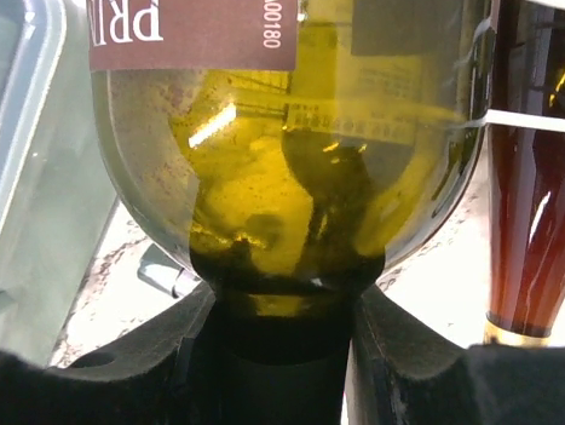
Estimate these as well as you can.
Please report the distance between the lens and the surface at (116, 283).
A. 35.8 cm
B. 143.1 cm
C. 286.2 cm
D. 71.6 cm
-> A
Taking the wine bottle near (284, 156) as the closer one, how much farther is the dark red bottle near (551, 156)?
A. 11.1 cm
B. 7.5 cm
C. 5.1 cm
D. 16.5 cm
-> A
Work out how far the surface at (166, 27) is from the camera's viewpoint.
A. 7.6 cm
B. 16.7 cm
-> A
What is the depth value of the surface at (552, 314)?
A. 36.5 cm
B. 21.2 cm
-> B
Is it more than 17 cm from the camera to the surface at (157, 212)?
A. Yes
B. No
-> B
